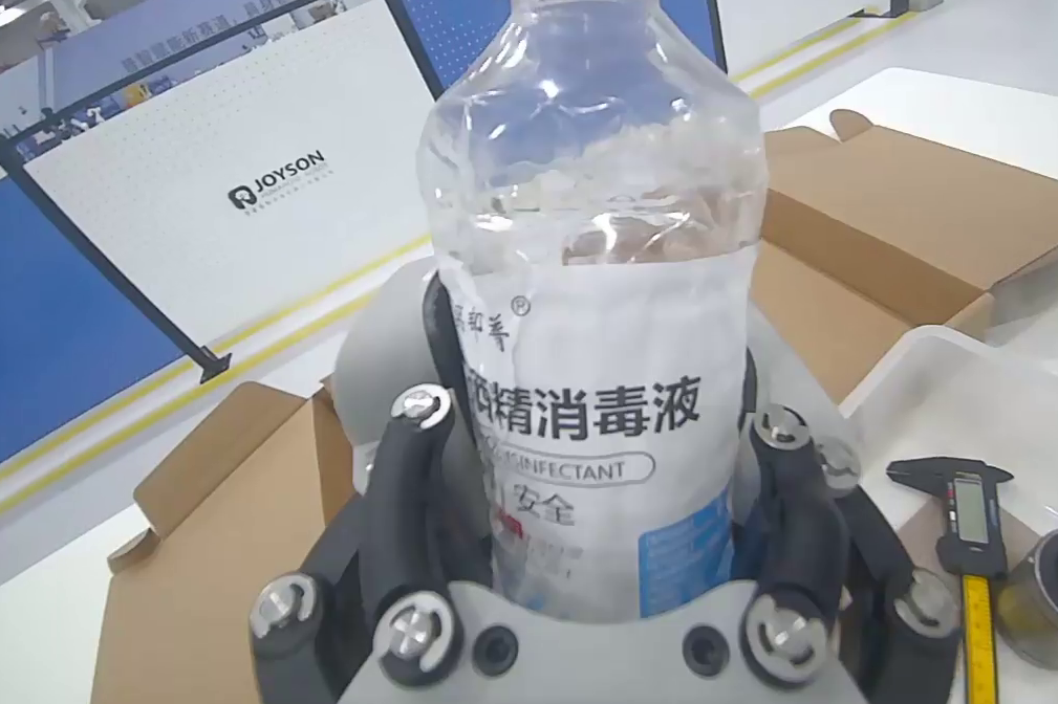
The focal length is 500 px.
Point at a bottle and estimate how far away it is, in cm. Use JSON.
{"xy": [591, 226], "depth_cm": 7.9}
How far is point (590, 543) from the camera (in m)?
0.090
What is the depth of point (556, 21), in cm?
8.7
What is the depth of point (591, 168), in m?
0.079
